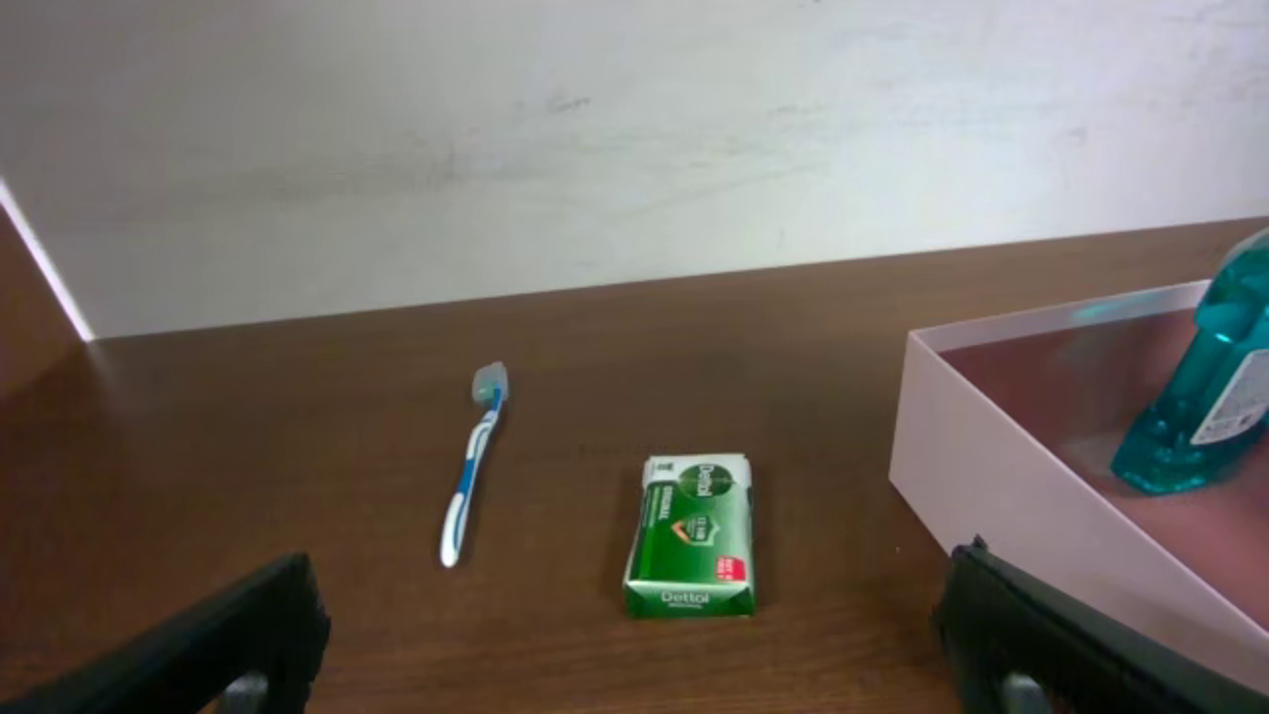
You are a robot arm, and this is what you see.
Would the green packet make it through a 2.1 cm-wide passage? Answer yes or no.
no
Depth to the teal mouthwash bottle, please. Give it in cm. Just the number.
29.7
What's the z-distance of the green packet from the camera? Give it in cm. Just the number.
28.1
